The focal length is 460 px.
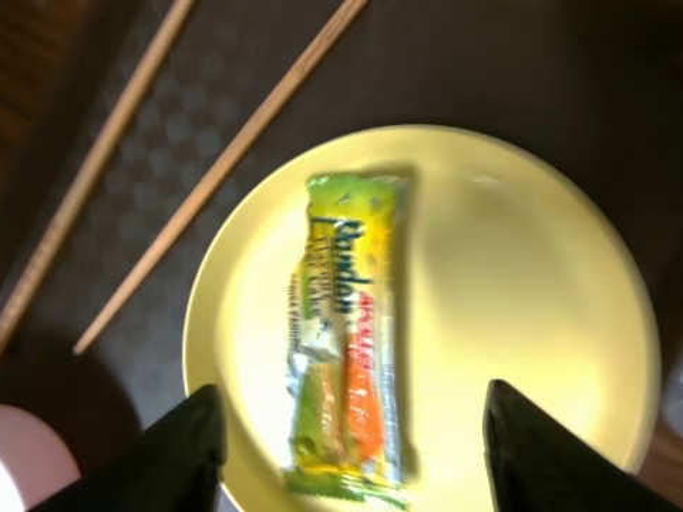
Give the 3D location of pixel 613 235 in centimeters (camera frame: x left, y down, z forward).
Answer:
(-11.0, -0.8, 18.4)

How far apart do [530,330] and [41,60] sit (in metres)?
0.270

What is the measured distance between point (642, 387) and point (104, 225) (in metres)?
0.243

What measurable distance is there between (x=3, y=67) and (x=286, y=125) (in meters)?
0.154

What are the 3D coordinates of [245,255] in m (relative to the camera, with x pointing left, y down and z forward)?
(0.043, 0.000, 0.208)

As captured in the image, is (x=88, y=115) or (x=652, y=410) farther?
(x=88, y=115)

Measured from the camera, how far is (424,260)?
20.2 centimetres

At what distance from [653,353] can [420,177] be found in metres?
0.116

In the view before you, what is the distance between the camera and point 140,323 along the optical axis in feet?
0.715

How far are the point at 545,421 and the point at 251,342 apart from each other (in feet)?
0.505

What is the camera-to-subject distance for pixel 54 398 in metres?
0.221

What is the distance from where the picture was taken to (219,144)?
0.218m

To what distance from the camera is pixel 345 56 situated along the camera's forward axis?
0.213 m

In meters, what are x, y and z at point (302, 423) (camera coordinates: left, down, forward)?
(0.016, 0.068, 0.187)

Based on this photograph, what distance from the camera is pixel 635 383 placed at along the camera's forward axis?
6.96 inches

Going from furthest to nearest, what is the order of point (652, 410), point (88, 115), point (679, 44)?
point (88, 115), point (679, 44), point (652, 410)

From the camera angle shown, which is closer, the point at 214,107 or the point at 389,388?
the point at 389,388

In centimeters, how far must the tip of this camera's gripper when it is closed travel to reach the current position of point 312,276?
10.3

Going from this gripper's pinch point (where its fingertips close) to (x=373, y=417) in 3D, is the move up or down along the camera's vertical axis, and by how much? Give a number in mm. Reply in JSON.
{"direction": "down", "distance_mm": 33}

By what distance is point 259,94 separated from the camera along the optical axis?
0.712 ft

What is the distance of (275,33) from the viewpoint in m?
0.218

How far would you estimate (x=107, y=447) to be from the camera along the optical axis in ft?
0.711

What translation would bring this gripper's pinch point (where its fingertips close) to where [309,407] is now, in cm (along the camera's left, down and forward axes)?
(1.4, 2.7, 9.3)

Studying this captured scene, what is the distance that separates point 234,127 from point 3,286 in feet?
0.454

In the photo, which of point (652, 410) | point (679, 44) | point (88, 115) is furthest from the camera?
point (88, 115)

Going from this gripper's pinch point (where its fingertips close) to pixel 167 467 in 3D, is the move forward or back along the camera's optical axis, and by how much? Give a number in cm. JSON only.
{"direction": "back", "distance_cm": 2.7}

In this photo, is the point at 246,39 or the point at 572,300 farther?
the point at 246,39
